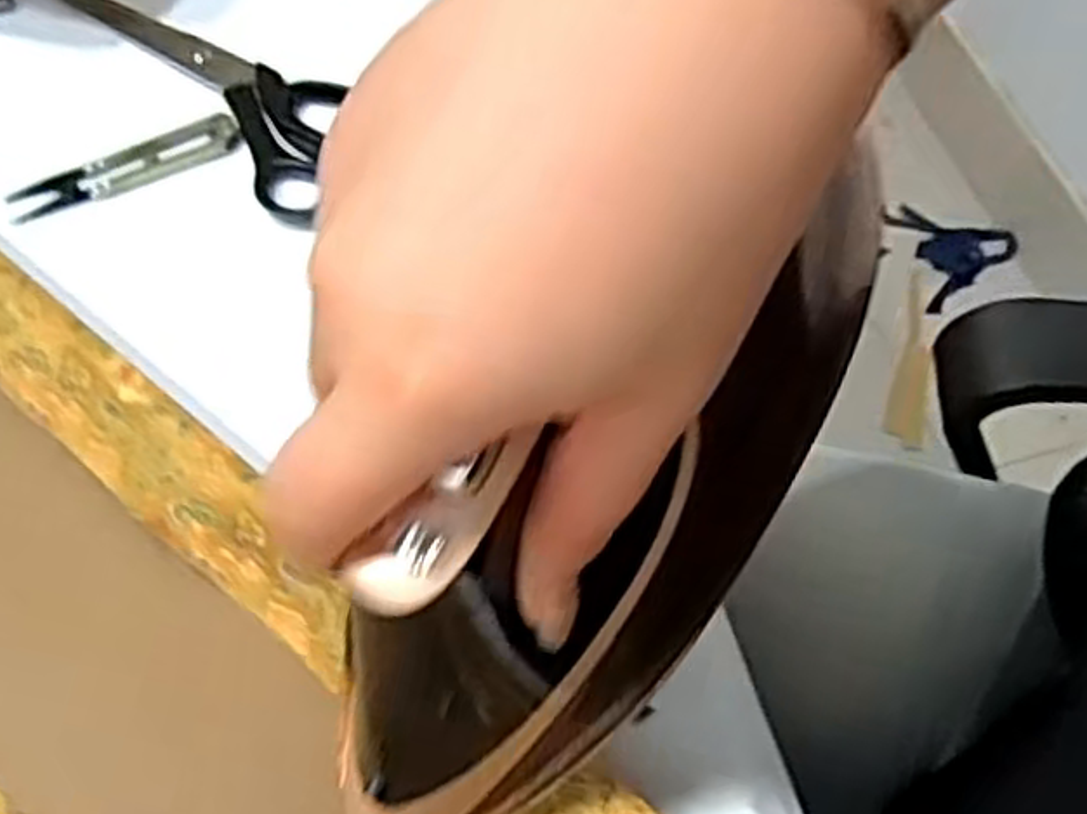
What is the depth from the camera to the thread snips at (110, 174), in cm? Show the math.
Edges: (11, 214), (237, 128)
Physical span parallel to the image plane ≈ 10.4 cm
Apparent span = √((237 - 11)² + (214 - 128)²) = 242 px
Focal length ≈ 1140 px
Depth = focal length × physical span / apparent span = 1140 × 10.4 / 242 = 49.0 cm
